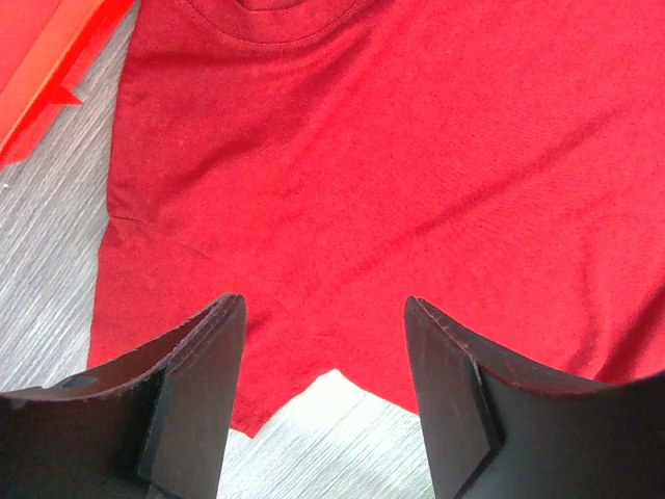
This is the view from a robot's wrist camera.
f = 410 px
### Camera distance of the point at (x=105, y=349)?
0.312 meters

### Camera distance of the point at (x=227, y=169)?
0.278 meters

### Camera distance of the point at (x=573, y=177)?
0.306 meters

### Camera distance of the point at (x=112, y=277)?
0.294 meters

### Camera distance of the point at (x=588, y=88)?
0.287 meters

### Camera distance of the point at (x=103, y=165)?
0.272 meters

